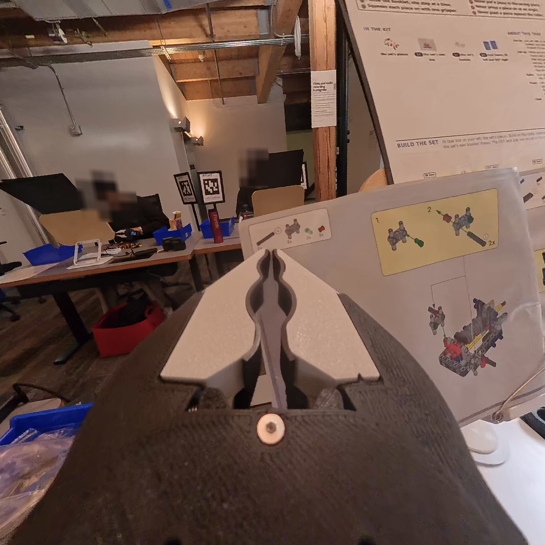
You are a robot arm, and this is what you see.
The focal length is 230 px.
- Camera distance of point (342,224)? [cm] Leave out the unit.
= 16
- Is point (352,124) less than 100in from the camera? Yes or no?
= no
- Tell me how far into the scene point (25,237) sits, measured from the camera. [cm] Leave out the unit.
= 371
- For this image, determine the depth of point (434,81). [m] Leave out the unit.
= 0.22
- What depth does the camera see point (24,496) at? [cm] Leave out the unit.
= 22
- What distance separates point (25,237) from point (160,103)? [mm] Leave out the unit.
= 3063
